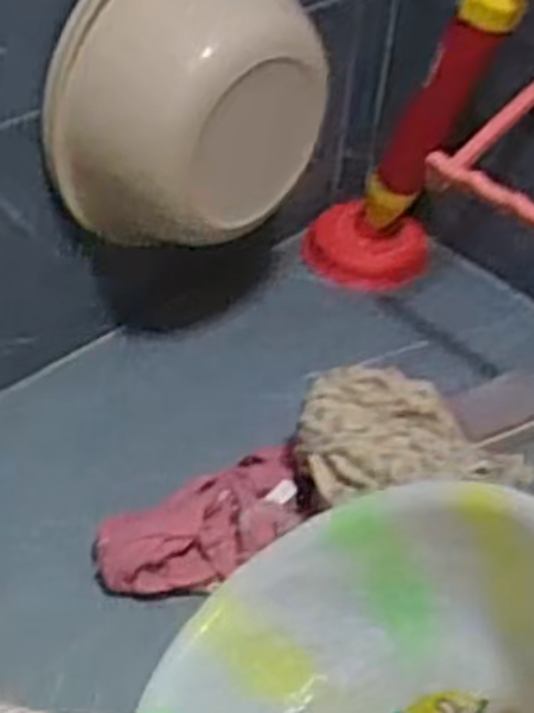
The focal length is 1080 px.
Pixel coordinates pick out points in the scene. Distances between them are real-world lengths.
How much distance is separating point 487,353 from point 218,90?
435mm

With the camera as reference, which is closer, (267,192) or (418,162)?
(267,192)

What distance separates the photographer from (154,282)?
1183 mm

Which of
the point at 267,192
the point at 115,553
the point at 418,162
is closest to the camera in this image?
the point at 115,553

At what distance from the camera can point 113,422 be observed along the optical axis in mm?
1093

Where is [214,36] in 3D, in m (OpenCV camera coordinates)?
(-0.047, -0.272, 0.996)

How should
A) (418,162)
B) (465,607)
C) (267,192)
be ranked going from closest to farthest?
(465,607) → (267,192) → (418,162)

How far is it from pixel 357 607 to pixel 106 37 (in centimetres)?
50.9

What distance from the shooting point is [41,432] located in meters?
1.065

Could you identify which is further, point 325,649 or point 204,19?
point 204,19

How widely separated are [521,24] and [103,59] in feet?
1.425

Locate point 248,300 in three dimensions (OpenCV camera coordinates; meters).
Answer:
(-0.022, -0.060, 1.262)

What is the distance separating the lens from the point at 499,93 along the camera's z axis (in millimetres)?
1217

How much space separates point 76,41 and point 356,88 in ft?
1.631

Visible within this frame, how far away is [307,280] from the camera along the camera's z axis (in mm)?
1299

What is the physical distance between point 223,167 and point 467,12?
0.286m

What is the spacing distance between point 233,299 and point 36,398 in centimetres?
27.7

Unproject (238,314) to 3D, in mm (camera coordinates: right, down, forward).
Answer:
(-33, -44, 1240)

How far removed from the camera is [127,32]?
3.114ft

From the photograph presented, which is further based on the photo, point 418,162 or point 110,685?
point 418,162

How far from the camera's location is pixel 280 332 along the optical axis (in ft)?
4.037

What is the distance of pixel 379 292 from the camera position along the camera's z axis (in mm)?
1316

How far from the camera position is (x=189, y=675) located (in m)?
0.833
